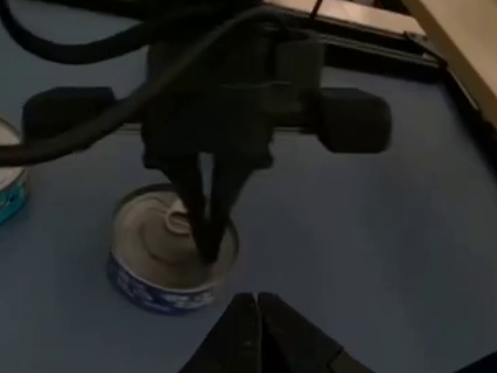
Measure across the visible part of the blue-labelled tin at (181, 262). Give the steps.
Physical size ≈ 7.8 cm
Edge pixels: (113, 221), (219, 286)
Size in the image = √((219 - 113)² + (286 - 221)²) = 124 px
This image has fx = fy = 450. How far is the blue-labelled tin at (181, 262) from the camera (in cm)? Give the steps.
Depth = focal length × physical size / size in the image = 450 × 7.8 / 124 = 28.3 cm
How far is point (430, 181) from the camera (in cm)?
44.8
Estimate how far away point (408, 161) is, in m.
0.46
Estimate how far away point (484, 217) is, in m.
0.43
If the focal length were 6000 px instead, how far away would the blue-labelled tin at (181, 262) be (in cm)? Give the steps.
Depth = focal length × physical size / size in the image = 6000 × 7.8 / 124 = 377.4 cm
